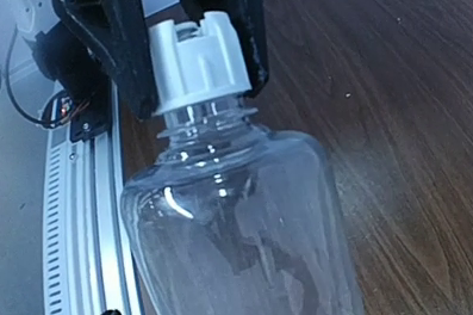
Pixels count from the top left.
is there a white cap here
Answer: Yep
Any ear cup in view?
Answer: Nope
